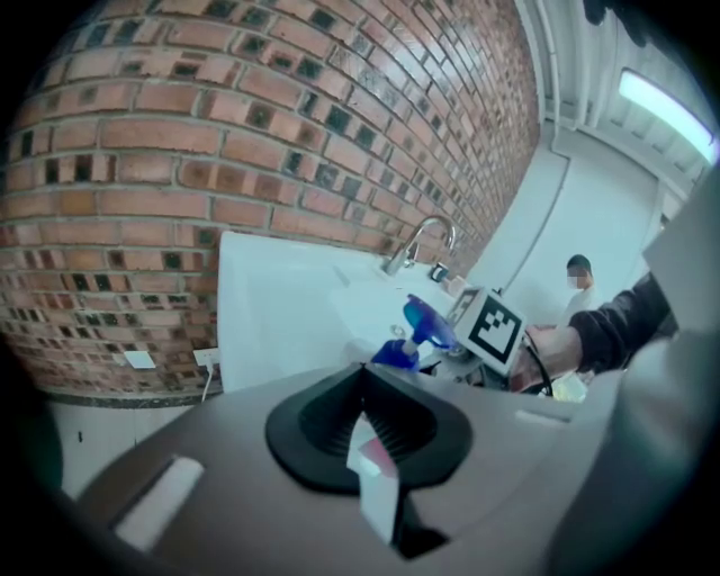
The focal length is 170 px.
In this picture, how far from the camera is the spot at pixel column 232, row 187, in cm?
Depth: 24.5 cm.
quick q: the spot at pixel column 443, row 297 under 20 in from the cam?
no
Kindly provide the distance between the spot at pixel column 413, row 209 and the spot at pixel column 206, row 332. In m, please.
Roughly 0.773 m.
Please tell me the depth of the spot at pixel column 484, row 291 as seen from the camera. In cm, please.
The camera is 14.8 cm from the spot at pixel column 484, row 291.
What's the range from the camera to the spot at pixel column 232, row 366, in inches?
The depth is 5.7 in.
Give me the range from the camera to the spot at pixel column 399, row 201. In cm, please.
It's 50.3 cm away.
